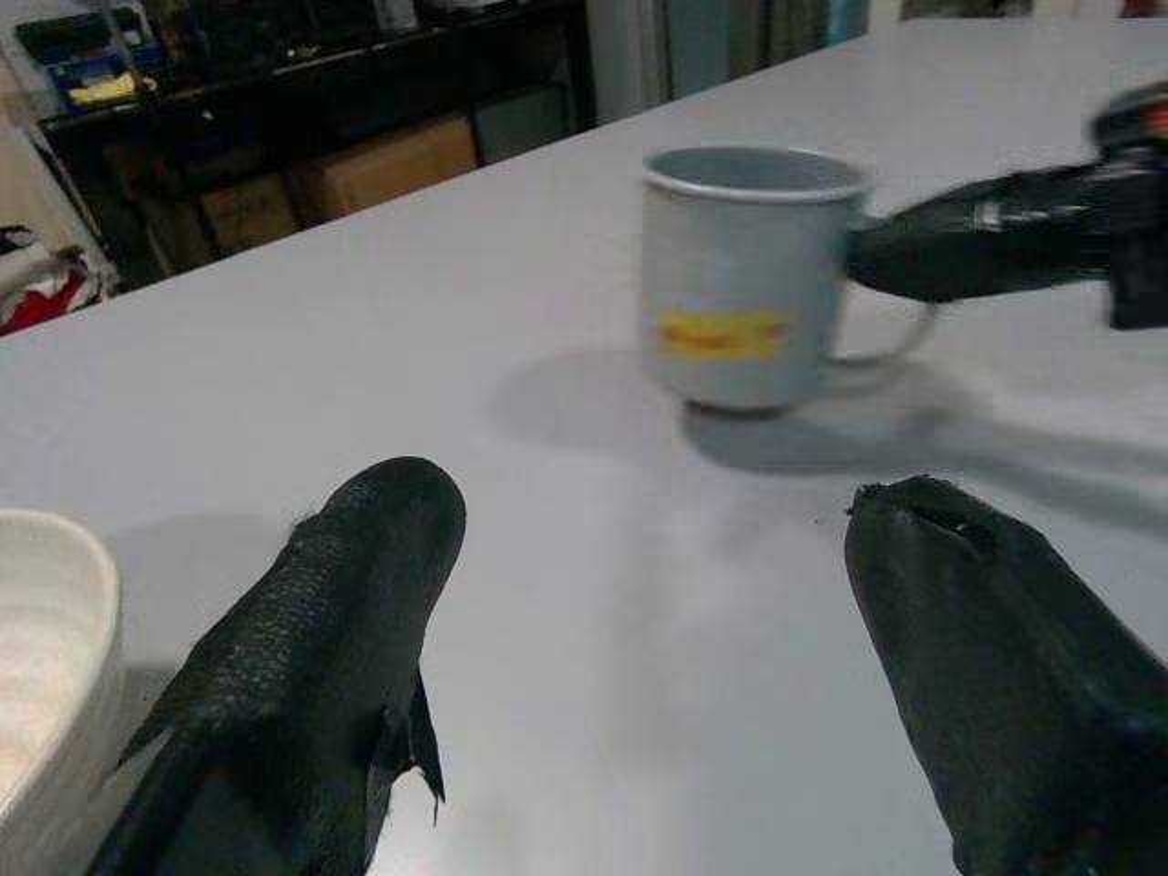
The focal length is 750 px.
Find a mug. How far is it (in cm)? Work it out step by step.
Pixel: (749, 227)
Edges: (643, 278), (844, 278)
Span in pixels = 844 - 643 = 201 px
True span ≈ 7.1 cm
Distance from the camera = focal length · true span / span in pixels = 750 · 7.1 / 201 = 26.5 cm
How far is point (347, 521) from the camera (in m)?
0.078
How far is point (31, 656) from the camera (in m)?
0.217
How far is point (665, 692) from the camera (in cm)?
21.5
